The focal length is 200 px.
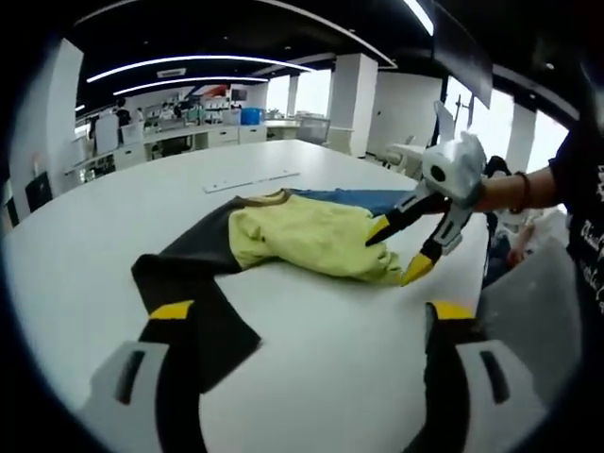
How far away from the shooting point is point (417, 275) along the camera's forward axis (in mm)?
205

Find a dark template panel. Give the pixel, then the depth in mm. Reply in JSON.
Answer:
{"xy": [193, 283], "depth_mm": 213}

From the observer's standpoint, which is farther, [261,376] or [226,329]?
[226,329]

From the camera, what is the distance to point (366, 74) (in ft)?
11.43

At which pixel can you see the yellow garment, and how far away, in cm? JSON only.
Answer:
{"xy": [307, 241], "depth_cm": 27.3}

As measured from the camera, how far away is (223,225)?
0.33 metres

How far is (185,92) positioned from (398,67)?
256.26 inches

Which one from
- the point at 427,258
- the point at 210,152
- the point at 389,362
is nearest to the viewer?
the point at 389,362

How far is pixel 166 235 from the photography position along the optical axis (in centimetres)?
28.7

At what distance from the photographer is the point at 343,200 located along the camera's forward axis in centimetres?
46.9

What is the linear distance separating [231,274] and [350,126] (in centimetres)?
447.4

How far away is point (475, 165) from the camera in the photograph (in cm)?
15.8

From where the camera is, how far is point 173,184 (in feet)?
1.58

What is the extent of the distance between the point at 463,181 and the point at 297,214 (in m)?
0.29

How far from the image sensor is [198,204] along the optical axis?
39.3cm

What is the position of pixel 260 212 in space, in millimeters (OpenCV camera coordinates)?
(-95, -17, 375)

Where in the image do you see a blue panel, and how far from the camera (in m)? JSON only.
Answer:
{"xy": [355, 199], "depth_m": 0.482}

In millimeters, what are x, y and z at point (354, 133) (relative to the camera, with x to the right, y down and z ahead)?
(996, -1985, 4107)

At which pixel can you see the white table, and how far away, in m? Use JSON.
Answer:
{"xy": [321, 349], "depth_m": 0.168}

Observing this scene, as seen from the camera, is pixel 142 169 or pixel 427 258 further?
pixel 142 169

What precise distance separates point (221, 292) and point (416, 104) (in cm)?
535.9
